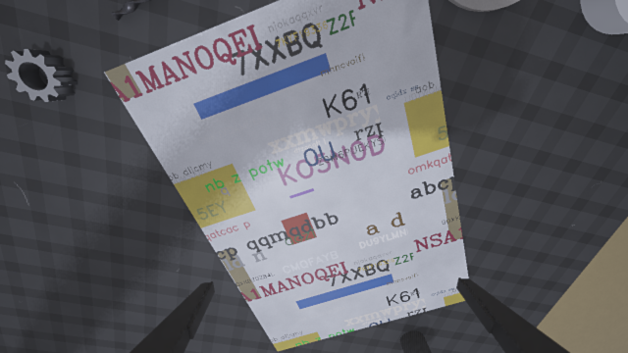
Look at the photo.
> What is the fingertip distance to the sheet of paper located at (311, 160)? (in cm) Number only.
10.6
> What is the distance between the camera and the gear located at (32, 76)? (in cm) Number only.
16.1
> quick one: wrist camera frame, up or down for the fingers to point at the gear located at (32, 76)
up
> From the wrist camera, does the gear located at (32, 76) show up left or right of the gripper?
left
